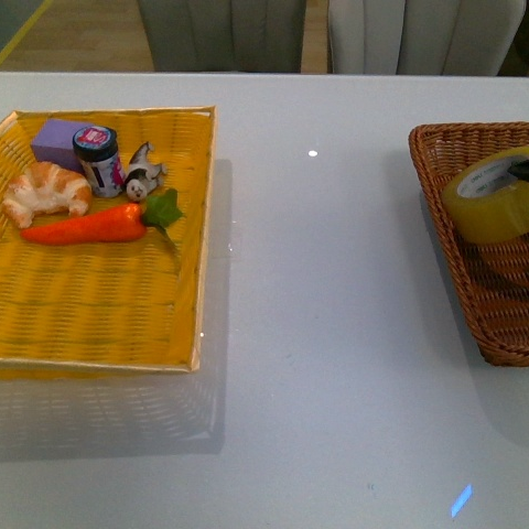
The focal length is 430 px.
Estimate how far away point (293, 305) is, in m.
0.488
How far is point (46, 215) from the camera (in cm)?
53.4
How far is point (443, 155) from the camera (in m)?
0.599
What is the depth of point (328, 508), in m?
0.362
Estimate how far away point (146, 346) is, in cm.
43.3
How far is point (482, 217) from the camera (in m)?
0.460
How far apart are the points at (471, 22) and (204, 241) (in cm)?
104.2
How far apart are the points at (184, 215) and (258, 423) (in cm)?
26.4
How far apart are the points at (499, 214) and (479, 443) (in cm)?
23.0
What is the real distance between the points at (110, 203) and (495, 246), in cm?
47.0
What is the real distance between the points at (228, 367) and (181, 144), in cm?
34.4
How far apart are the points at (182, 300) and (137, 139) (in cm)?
30.3
